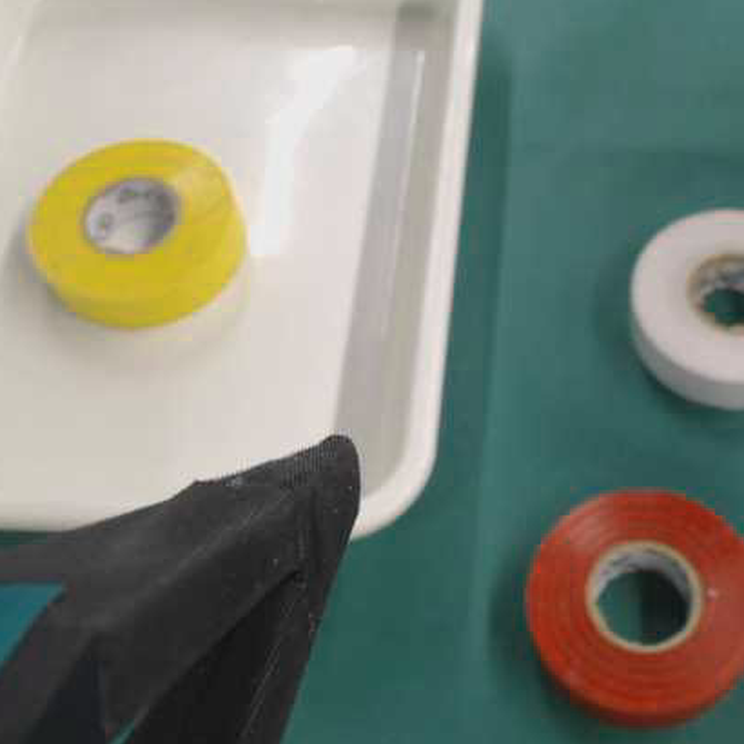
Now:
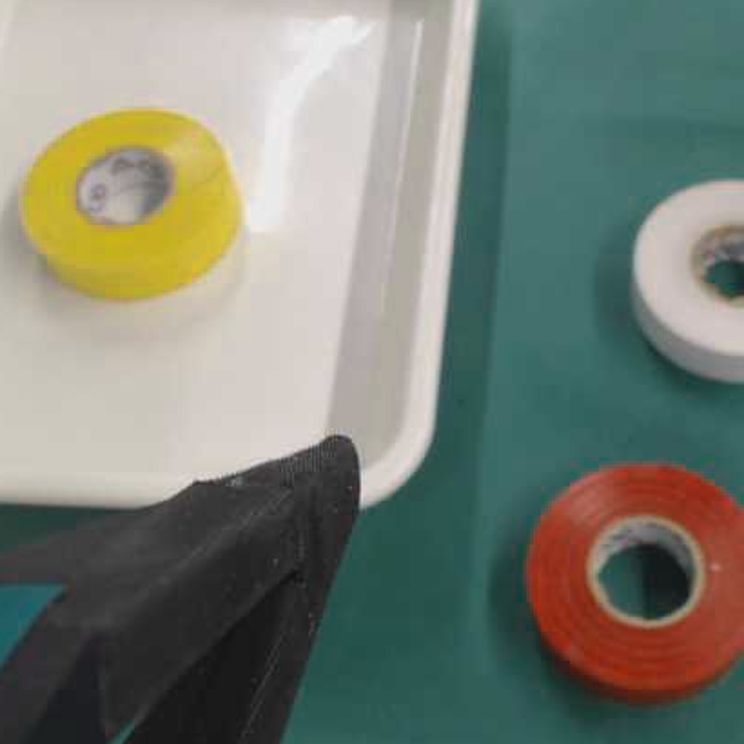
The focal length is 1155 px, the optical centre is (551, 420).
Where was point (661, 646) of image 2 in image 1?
[660, 671]
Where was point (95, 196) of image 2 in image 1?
[101, 225]
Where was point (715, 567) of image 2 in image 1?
[713, 593]
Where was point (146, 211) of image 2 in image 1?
[151, 240]
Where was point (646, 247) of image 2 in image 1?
[645, 276]
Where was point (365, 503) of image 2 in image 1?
[366, 526]
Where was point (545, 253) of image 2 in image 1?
[544, 281]
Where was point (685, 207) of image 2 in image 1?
[683, 237]
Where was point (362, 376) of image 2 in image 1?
[363, 404]
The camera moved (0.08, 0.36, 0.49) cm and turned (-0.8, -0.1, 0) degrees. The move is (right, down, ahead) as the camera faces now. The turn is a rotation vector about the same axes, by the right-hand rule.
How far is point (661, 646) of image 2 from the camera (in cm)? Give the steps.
In image 1: (660, 671)
Lens distortion: small
Without the rotation = (660, 671) rotated by (0.8, 0.1, 0) degrees = (662, 654)
Parallax in y = 654 - 646 = 8 px, too small to triangulate
Estimated depth ≈ 34.3 cm
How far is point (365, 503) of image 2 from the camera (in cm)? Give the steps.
In image 1: (366, 526)
Lens distortion: small
Without the rotation = (366, 526) rotated by (0.8, 0.1, 0) degrees = (368, 510)
Parallax in y = 510 - 503 = 7 px, too small to triangulate
Estimated depth ≈ 34.0 cm
